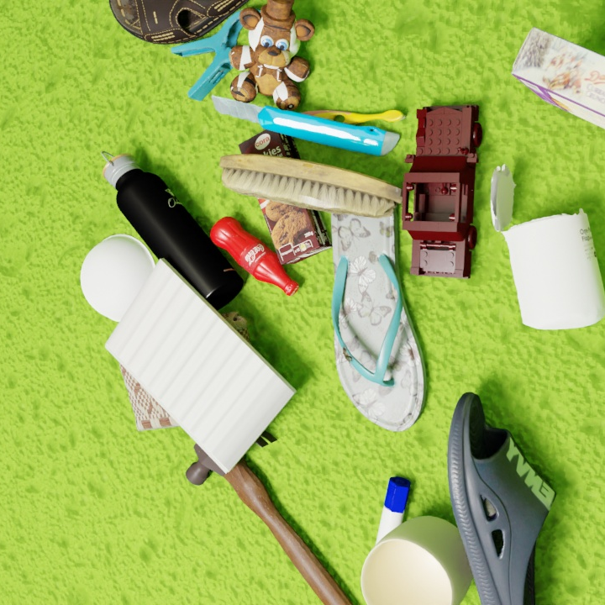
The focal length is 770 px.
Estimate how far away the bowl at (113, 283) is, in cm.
94.5
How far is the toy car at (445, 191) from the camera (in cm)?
75.5
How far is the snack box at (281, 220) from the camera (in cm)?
84.3
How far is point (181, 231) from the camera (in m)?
0.864
